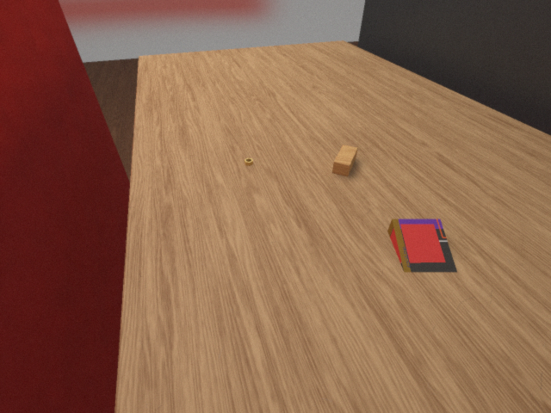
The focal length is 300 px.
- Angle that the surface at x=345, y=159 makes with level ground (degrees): 1
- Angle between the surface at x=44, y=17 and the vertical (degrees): 0
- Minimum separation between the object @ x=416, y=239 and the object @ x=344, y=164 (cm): 12.2
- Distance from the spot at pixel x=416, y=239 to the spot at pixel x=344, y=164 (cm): 16.0
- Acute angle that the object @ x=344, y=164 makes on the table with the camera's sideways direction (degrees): 66
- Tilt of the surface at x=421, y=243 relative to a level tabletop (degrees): 19
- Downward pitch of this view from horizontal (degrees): 41
